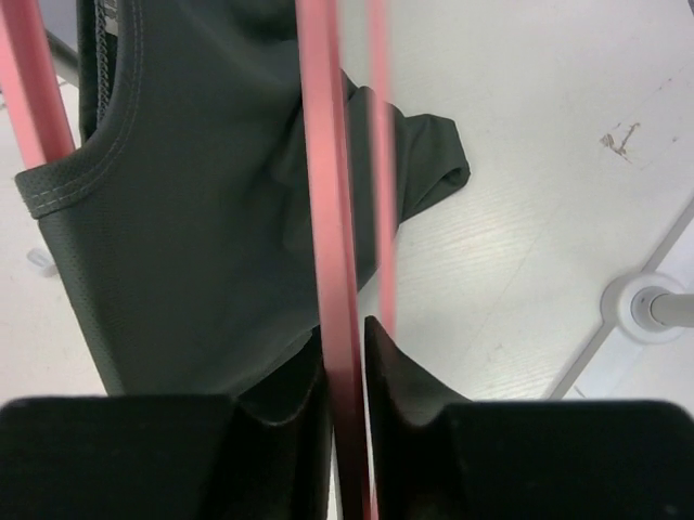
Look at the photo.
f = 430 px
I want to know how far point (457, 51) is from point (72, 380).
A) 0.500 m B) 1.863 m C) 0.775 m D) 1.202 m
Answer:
A
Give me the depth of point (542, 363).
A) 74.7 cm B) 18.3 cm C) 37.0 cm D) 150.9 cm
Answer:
C
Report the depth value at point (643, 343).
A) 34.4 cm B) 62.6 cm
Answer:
A
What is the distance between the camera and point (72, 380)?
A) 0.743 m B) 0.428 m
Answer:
B
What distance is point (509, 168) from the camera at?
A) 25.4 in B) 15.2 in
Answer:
B
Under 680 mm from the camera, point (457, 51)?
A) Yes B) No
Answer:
A
